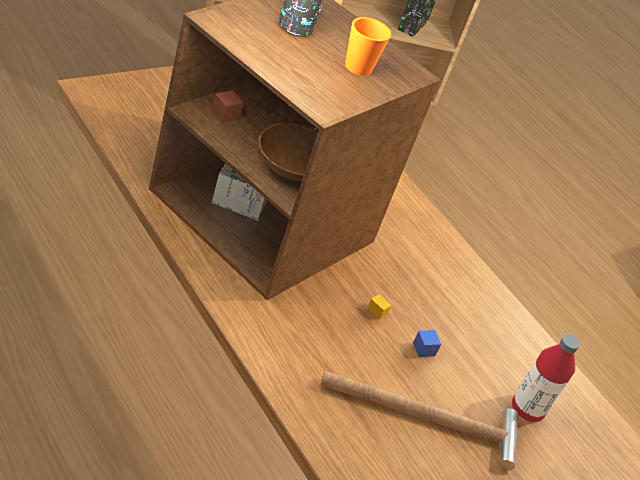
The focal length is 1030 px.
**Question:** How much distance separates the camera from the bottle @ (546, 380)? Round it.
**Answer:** 1.7 m

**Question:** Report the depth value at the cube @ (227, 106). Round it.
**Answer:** 1.8 m

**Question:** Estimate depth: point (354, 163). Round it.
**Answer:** 1.7 m

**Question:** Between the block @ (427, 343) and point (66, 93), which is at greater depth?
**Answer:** point (66, 93)

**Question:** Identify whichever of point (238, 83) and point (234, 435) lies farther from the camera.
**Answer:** point (234, 435)

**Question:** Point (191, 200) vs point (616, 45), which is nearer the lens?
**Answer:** point (191, 200)

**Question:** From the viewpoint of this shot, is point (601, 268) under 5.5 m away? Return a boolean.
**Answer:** true

